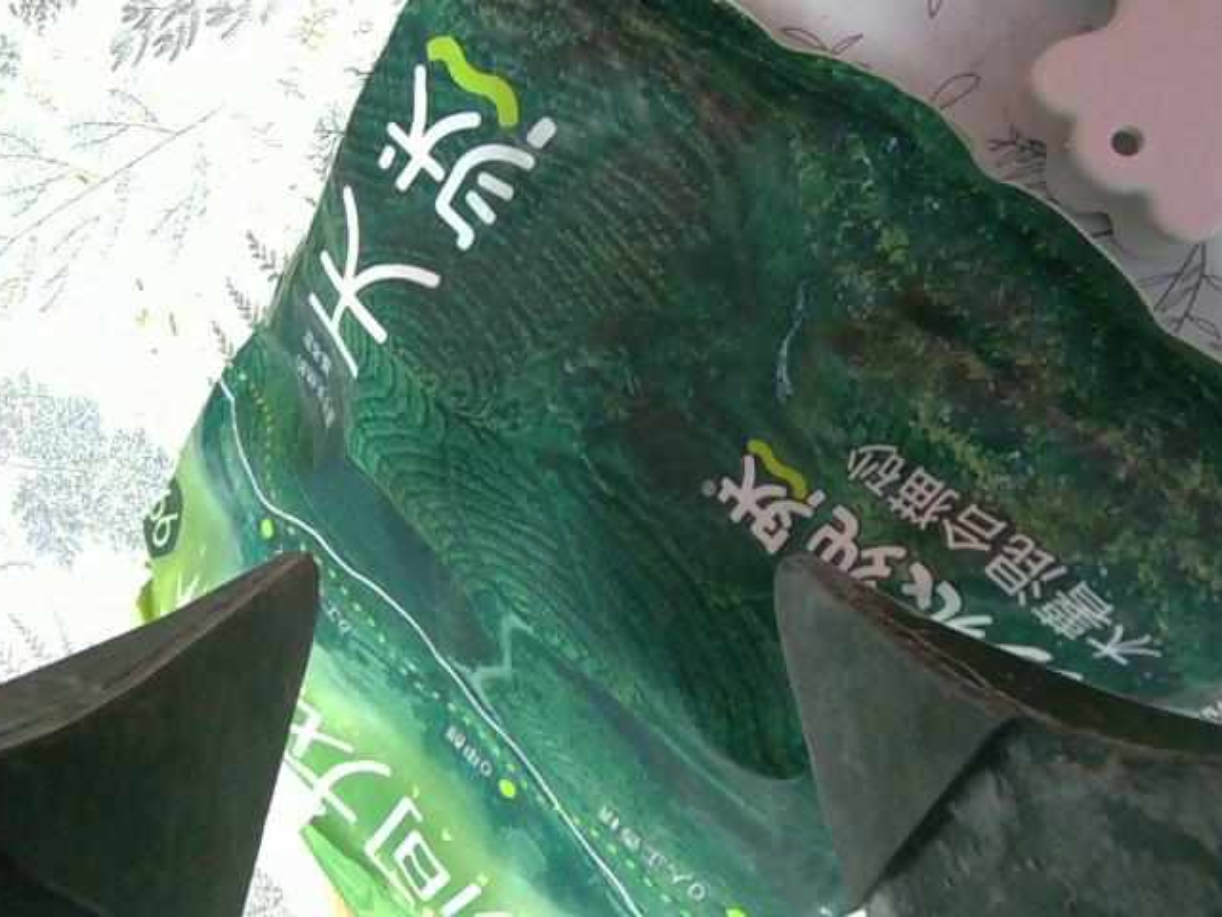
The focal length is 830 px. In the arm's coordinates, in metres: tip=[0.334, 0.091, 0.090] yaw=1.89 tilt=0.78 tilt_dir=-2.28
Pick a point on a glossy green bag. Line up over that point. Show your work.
Glossy green bag: at (650, 346)
Spot straight below the gripper: (558, 561)
Gap right in the picture ≈ 0.011 m
Gap up in the picture ≈ 0.039 m
Picture right, in the arm's axes = (cos(yaw), sin(yaw)) = (cos(1.89), sin(1.89)) = (-0.314, 0.949)
Picture up, in the arm's axes = (-sin(yaw), cos(yaw)) = (-0.949, -0.314)
Move = gap right × picture right + gap up × picture up = 0.011 × (-0.314, 0.949) + 0.039 × (-0.949, -0.314) = (-0.040, -0.002) m
Goal = tip + move = (0.334, 0.091) + (-0.040, -0.002) = (0.294, 0.089) m
Distance to move = √((-0.040)² + (-0.002)²) = 0.040 m
Lined up already (within 0.02 m)? 0.040 ≥ 0.02, so no
